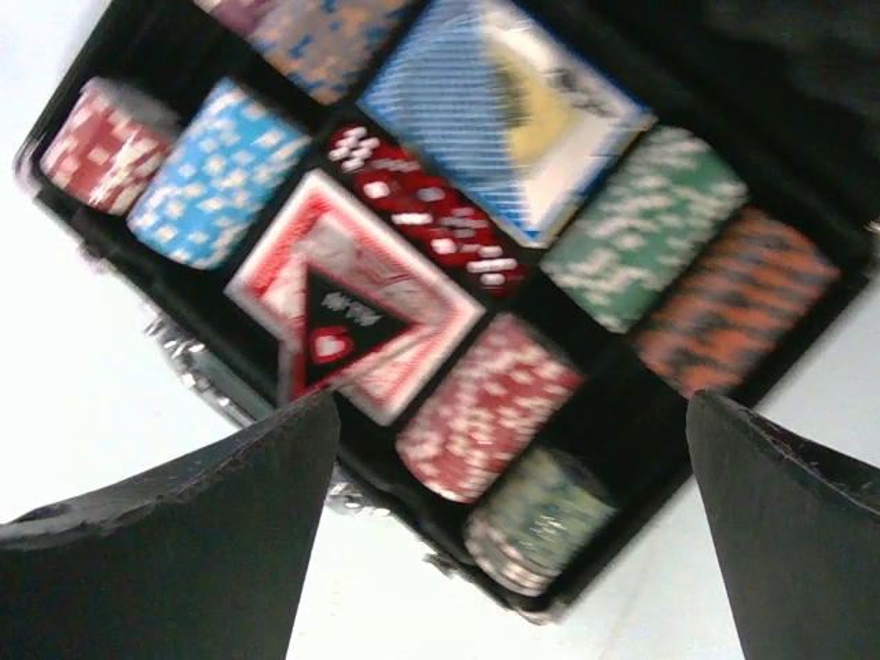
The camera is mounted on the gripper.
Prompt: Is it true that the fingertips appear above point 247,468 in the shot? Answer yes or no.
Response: Yes

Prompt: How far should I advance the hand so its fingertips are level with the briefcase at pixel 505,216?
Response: Roughly 3.9 inches

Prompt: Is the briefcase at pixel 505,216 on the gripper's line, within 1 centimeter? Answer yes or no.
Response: No

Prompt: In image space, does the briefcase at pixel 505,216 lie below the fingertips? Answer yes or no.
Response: No

